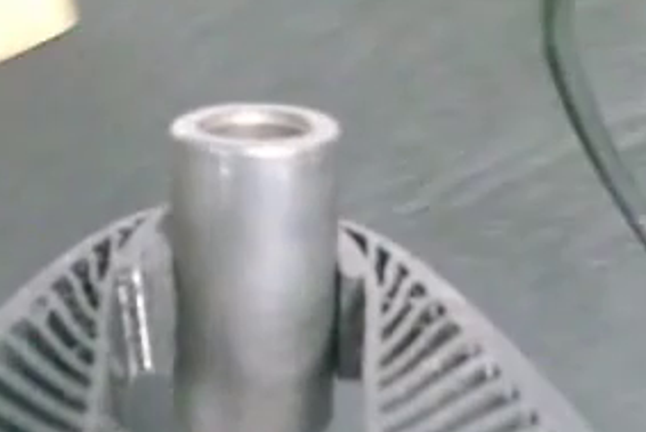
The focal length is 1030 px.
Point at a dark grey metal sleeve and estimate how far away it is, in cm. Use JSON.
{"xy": [254, 280], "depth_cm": 11.1}
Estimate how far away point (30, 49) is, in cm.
36.5
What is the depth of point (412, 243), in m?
0.27
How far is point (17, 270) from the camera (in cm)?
30.8
